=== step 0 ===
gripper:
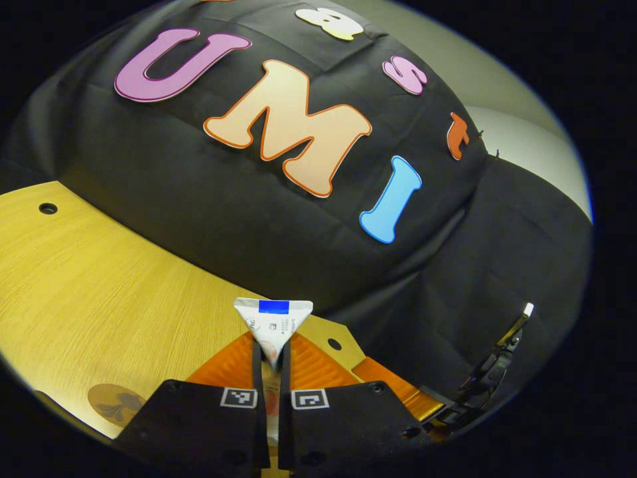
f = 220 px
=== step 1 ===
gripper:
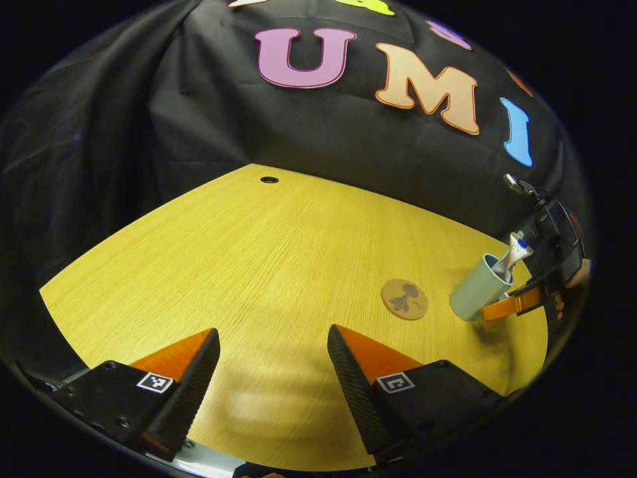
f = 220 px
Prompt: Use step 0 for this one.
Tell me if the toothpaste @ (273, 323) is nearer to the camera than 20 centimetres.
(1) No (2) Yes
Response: (2) Yes

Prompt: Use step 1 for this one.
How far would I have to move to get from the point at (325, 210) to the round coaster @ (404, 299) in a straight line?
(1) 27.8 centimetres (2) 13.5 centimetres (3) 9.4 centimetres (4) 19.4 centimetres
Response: (1) 27.8 centimetres

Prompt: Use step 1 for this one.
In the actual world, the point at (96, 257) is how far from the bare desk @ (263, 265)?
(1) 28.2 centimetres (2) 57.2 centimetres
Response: (1) 28.2 centimetres

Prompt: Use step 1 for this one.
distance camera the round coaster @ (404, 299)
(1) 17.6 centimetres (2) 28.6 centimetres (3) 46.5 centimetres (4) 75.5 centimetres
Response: (2) 28.6 centimetres

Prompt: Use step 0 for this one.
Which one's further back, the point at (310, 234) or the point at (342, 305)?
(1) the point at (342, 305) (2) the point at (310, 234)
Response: (1) the point at (342, 305)

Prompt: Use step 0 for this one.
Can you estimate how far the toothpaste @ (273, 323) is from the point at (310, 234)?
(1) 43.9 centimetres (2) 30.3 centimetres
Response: (1) 43.9 centimetres

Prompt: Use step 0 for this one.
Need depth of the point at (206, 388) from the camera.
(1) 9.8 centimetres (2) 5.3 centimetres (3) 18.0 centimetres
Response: (2) 5.3 centimetres

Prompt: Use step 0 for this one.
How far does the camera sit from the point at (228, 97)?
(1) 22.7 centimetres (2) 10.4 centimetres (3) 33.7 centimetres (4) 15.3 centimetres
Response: (3) 33.7 centimetres

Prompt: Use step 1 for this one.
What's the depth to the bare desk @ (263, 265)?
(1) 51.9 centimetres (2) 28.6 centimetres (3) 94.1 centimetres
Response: (2) 28.6 centimetres

